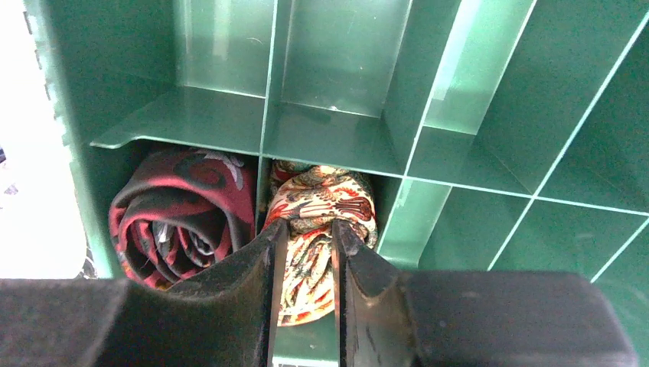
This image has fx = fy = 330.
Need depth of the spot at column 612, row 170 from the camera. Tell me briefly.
Somewhere near 171 millimeters.
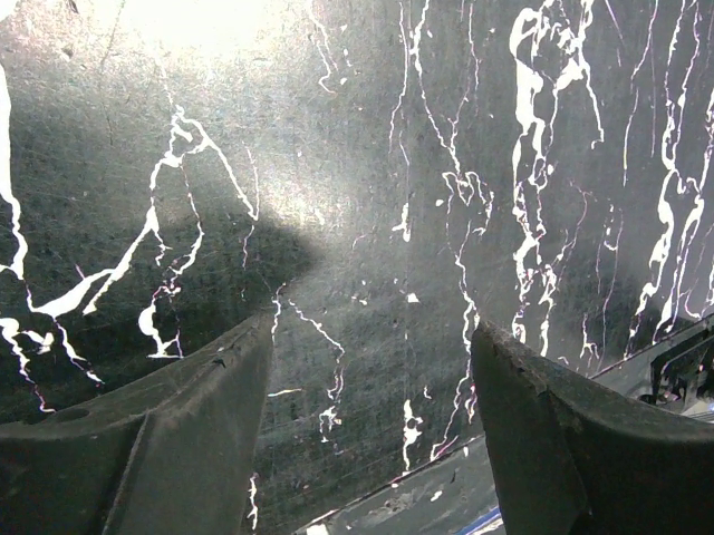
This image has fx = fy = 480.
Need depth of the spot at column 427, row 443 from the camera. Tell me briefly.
Somewhere near 245 millimeters.
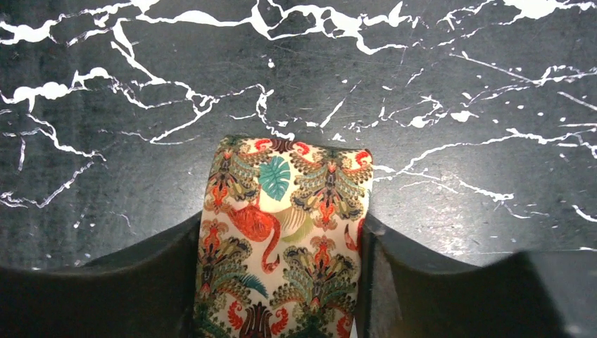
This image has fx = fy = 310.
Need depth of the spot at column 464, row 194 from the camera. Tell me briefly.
Somewhere near 153 millimeters.
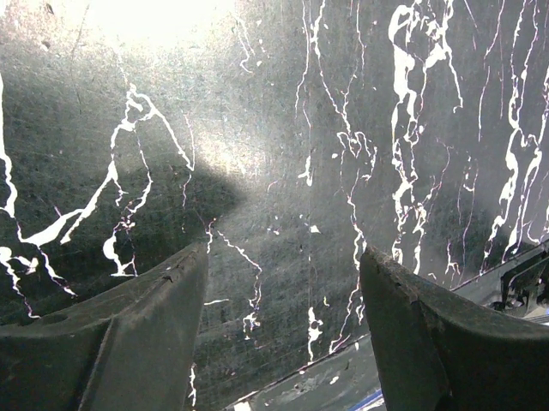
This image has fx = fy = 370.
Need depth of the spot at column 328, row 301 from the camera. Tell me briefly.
Somewhere near 236 millimeters.
